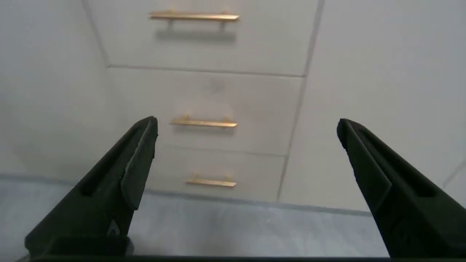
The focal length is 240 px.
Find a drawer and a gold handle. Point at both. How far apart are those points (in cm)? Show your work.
Drawer: at (259, 44), depth ≈ 40.2 cm
Gold handle: at (169, 14), depth ≈ 36.9 cm
Offset in the image plane ≈ 14.8 cm
Depth offset = 40.2 - 36.9 = 3.3 cm
Total distance = √(offset in the image plane² + depth offset²) = √(14.8² + 3.3²) = 15.2 cm
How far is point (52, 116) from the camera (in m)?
0.583
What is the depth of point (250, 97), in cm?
47.3
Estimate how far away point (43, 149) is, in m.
0.678
